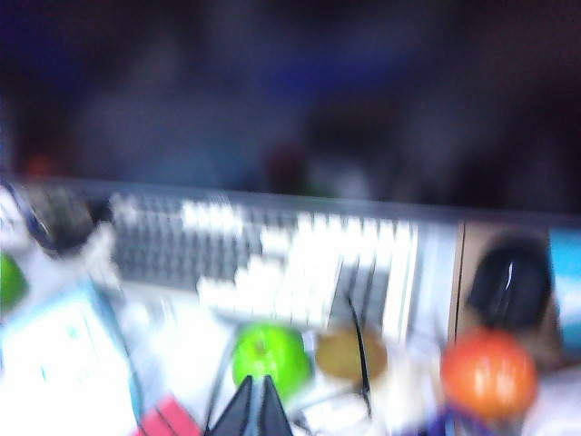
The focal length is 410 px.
Prompt: Which way, left or right in the camera's view, would the orange ball move if kicked on the side turned away from the green apple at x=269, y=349?
A. right B. left
Response: B.

Prompt: In a mirror-image copy of this photo, is the green apple to the right or left of the orange ball?
A. left B. right
Response: B.

